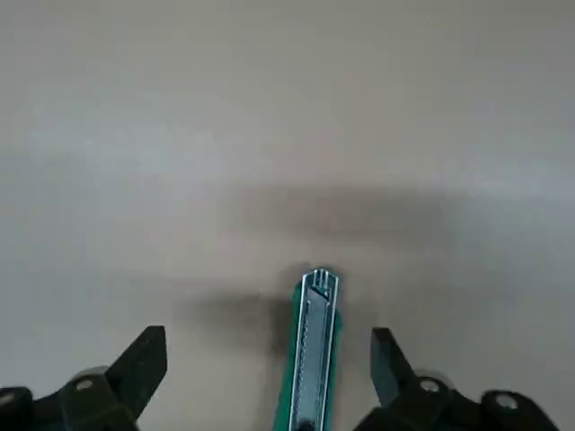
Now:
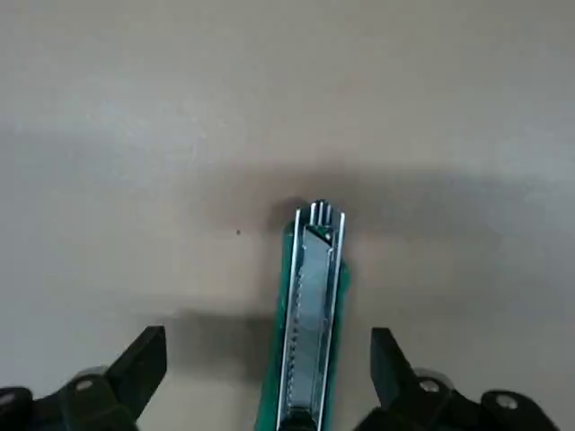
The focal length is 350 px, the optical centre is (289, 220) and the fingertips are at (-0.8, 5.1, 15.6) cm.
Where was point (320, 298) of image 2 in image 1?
[320, 339]
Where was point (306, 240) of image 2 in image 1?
[310, 296]
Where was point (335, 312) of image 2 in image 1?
[331, 351]
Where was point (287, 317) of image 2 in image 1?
[296, 354]
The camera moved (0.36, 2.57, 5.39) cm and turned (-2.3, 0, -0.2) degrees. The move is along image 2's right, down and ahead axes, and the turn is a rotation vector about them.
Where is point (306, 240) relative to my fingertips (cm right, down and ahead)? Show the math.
In image 1: (310, 296)
Lens distortion: small
Without the rotation = (310, 296) rotated by (2.3, 0, 0.2) degrees = (310, 281)
Shift in y = 281 − 240 = 41 px
Pixels from centre = 281 − 220 = 61 px
Depth = (focal length × move down − pixels from centre × move ahead) ÷ shift = (350 × 2.57 − 61 × 5.39) ÷ 41 = (899.5 − 328.79) ÷ 41 = 570.71 ÷ 41 = 13.9 cm
Right of the camera = (x − centre x) × depth ÷ focal length = (306 − 289) × 13.9 ÷ 350 = 0.7 cm
Down from the camera = (y − centre y) × depth ÷ focal length = (240 − 220) × 13.9 ÷ 350 = 0.8 cm
From the fingertips = (right, down, depth) − fingertips = (0.7, 0.8, 13.9) − (-0.8, 5.1, 15.6) = (1.5, -4.3, -1.7) cm
If I closed now, would that point be between the fingertips? no
